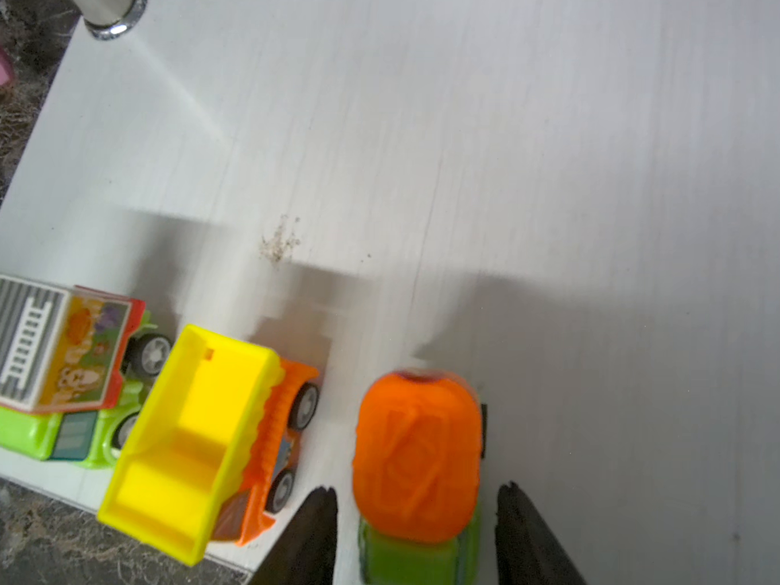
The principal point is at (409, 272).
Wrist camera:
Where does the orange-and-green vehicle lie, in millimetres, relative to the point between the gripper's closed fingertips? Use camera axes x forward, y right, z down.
(-22, 1, -21)
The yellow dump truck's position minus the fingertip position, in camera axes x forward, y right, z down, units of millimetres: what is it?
(-4, -51, -17)
